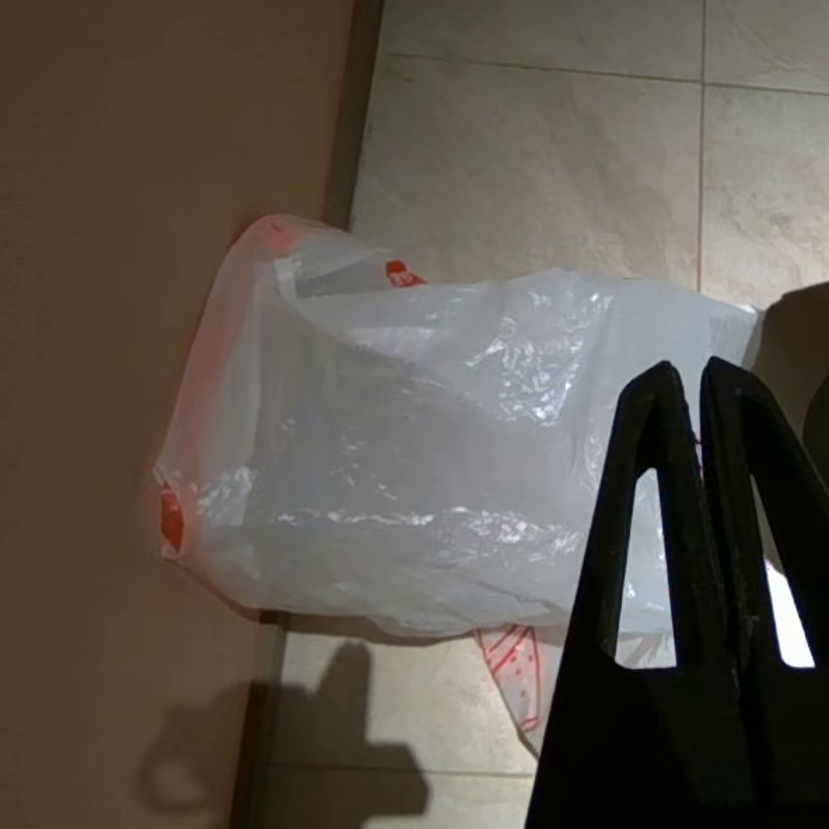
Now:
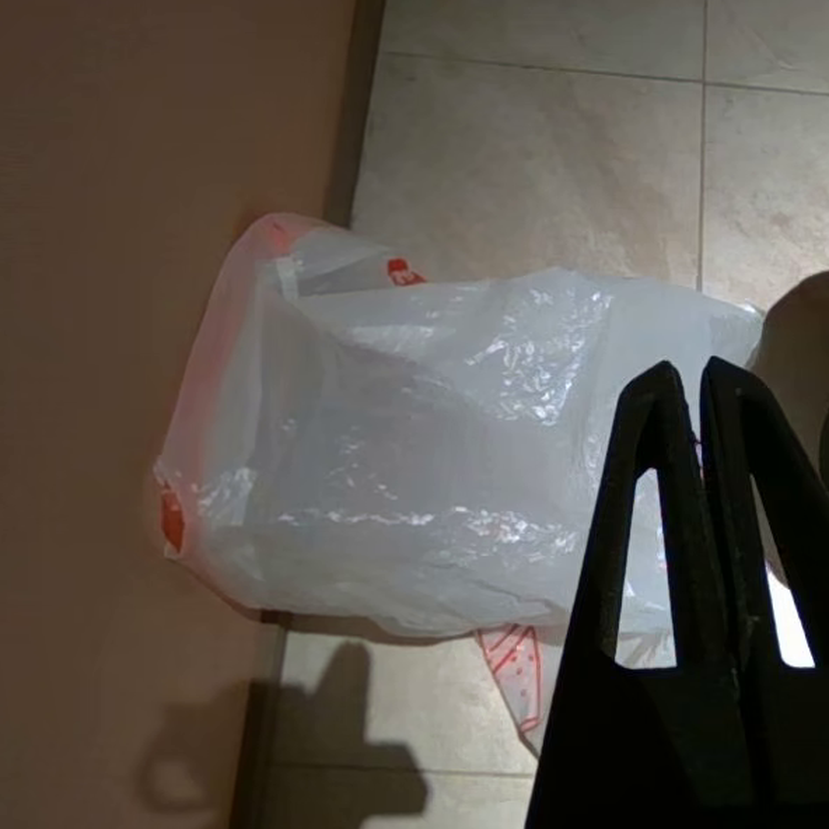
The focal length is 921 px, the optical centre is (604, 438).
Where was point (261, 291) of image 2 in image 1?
[259, 293]
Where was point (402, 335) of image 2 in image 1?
[401, 336]
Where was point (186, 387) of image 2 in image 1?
[186, 388]
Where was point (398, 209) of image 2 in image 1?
[397, 210]
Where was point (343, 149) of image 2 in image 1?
[342, 150]
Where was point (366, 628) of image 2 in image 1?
[365, 628]
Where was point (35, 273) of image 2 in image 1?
[34, 275]
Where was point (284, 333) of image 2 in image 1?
[284, 335]
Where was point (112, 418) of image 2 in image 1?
[112, 419]
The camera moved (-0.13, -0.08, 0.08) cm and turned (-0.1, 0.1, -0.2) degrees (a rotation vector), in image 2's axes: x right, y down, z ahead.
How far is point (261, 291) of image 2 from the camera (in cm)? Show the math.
Same point in image 1: (259, 293)
Lens distortion: small
With the camera's turn undone = (259, 293) rotated by (0.1, -0.1, 0.2) degrees = (258, 290)
Parallax in x = 258 - 261 = -3 px, too small to triangulate
Depth ≈ 52.1 cm
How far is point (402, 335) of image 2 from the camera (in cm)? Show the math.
Same point in image 1: (401, 336)
Lens distortion: small
With the camera's turn undone = (401, 336) rotated by (0.1, -0.1, 0.2) degrees = (400, 334)
Parallax in x = 400 - 402 = -2 px, too small to triangulate
Depth ≈ 55.6 cm
